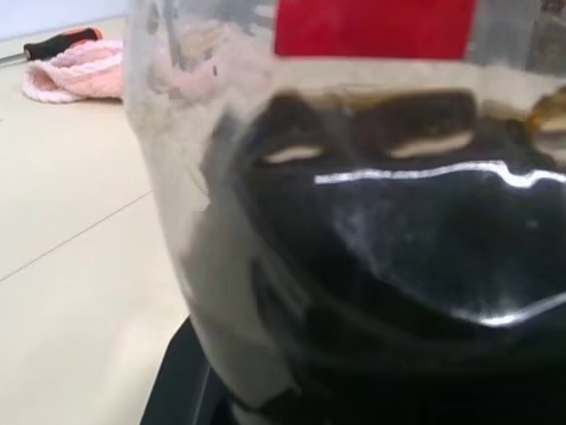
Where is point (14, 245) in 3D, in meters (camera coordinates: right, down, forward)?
(-0.142, 0.017, 0.312)

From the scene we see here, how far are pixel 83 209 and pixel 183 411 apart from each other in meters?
0.30

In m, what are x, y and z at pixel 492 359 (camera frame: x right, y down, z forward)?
(0.027, 0.019, 0.070)

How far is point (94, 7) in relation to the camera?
0.78 meters

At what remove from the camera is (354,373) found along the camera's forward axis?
0.237 feet

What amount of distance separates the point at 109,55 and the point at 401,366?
49.9cm

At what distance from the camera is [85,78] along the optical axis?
496 mm

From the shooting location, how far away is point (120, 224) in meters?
0.33

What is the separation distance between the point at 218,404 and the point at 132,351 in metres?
0.19

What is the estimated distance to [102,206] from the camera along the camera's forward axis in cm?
34.8

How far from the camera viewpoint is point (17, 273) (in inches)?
11.50

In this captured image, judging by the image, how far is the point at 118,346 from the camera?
249 millimetres

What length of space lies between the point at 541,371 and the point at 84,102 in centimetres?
49.9

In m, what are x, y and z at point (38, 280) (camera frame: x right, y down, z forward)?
(-0.119, 0.033, 0.288)

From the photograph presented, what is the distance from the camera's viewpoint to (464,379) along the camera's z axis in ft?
0.22

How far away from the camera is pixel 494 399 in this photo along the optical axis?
65 millimetres
